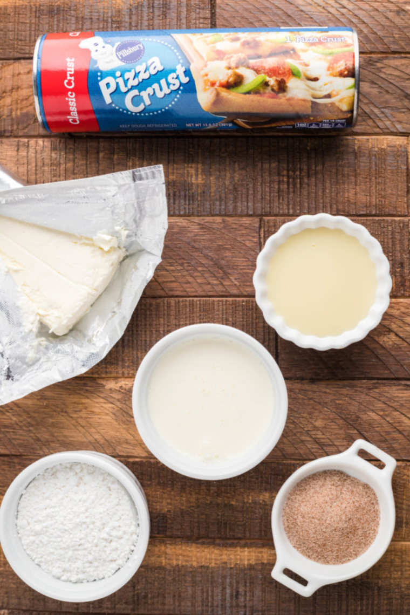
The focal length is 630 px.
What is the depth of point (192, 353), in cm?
41.5
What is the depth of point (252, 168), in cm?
44.7
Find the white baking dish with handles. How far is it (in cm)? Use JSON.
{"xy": [366, 558], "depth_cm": 41.4}
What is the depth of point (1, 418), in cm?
44.7
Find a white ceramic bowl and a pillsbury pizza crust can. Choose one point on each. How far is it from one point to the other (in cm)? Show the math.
White ceramic bowl: pixel (172, 452), depth ~ 41.0 cm
Pillsbury pizza crust can: pixel (198, 79), depth ~ 40.6 cm
Gap across the image ~ 24.2 cm
Depth gap = 41.0 - 40.6 = 0.4 cm
Distance = sqrt(gap across the image**2 + depth gap**2) = sqrt(24.2**2 + 0.4**2) = 24.2 cm
